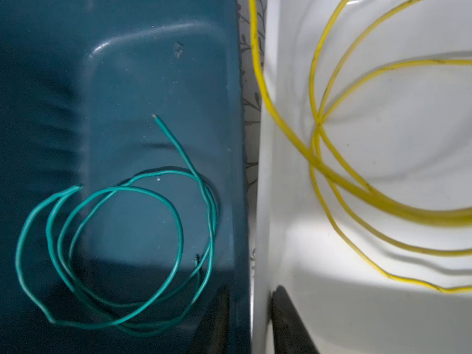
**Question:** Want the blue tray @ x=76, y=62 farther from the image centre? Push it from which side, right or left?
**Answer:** Right

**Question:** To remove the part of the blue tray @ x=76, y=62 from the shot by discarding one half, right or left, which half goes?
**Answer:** Left

